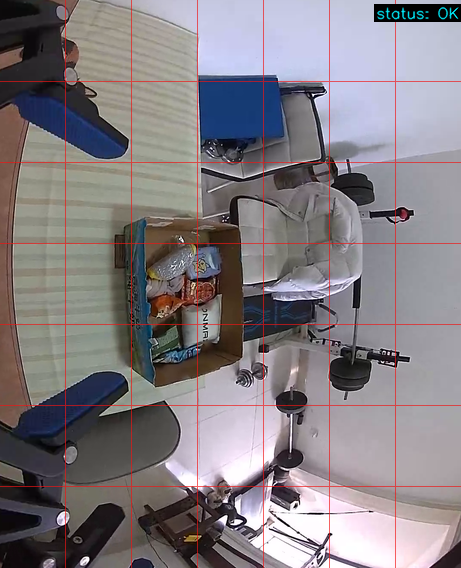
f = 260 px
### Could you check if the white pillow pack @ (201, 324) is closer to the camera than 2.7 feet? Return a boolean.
True

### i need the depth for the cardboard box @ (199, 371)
Roughly 1.9 feet.

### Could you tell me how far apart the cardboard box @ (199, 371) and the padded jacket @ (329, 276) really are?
Roughly 3.0 feet.

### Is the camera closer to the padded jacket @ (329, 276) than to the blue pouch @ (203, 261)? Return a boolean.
False

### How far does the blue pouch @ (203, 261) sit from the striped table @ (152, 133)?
Roughly 1.1 feet.

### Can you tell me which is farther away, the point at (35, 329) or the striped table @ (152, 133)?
The striped table @ (152, 133).

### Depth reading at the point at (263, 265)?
Roughly 4.3 feet.

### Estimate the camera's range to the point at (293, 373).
Roughly 7.4 feet.

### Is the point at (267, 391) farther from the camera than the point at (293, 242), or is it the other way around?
The point at (267, 391).

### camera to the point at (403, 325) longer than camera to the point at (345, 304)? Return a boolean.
False

